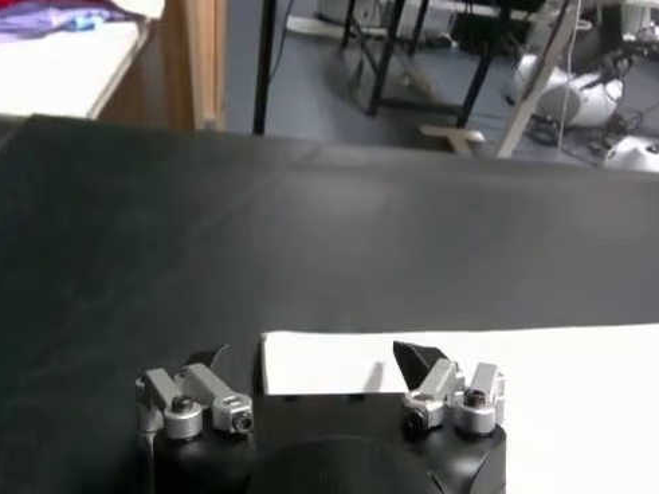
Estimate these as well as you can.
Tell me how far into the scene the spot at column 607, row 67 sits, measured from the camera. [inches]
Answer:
About 74 in.
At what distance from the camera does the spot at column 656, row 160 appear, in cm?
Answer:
About 180 cm.
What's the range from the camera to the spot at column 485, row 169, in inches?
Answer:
About 17 in.
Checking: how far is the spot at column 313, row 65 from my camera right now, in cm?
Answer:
About 272 cm.
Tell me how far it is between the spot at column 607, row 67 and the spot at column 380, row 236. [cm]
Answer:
About 204 cm.
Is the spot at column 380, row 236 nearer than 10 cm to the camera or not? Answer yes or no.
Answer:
No.
